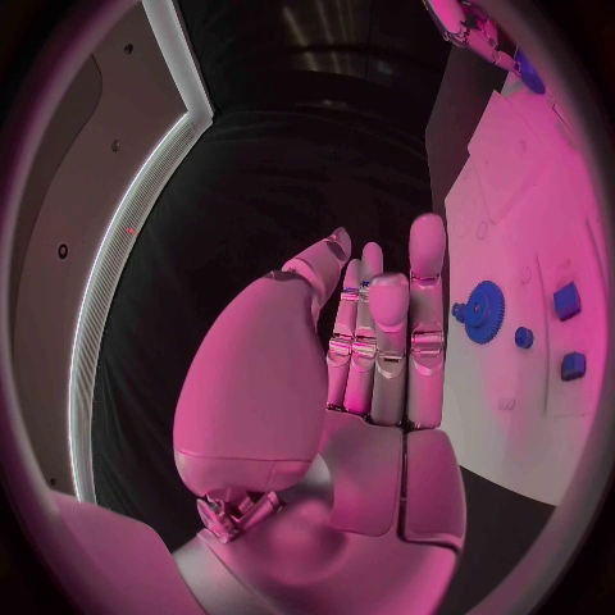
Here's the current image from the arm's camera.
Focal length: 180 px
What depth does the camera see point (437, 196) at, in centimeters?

32.8

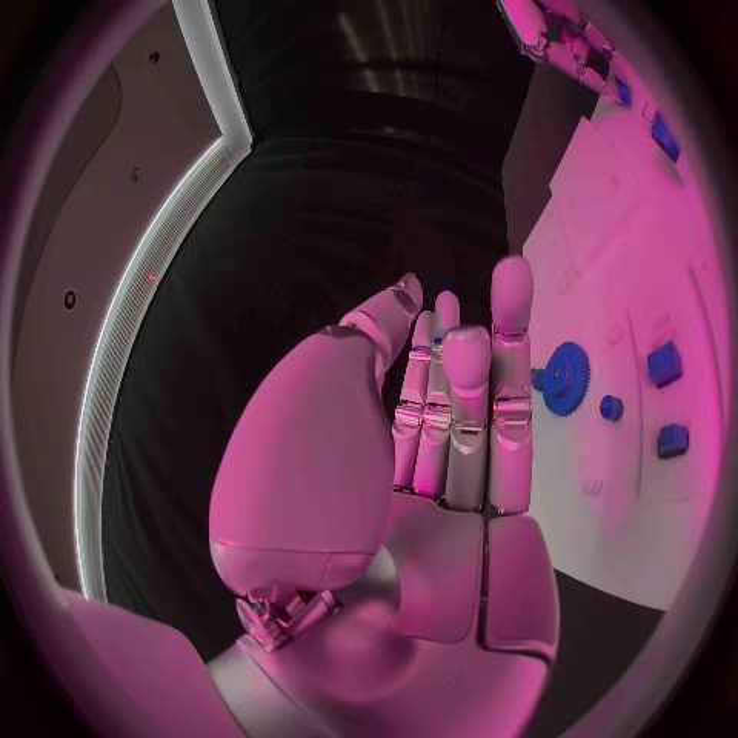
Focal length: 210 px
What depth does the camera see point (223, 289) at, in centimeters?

74.1

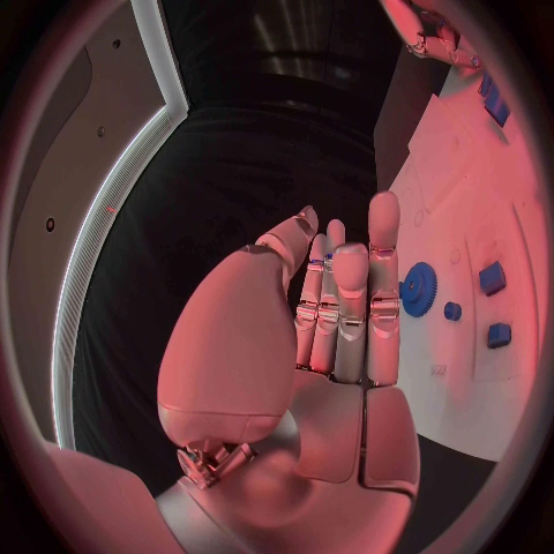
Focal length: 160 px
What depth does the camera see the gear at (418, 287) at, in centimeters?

14.9

